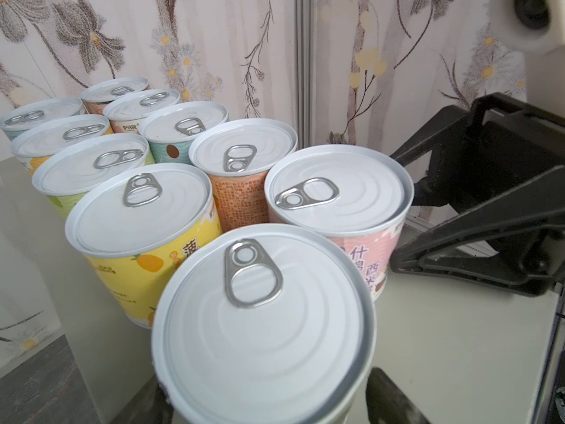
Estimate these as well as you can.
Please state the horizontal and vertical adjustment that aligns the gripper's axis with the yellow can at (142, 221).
Left: 63 millimetres, then up: 32 millimetres.
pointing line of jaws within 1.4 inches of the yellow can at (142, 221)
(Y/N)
N
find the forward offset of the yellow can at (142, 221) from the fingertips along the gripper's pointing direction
About 58 millimetres.
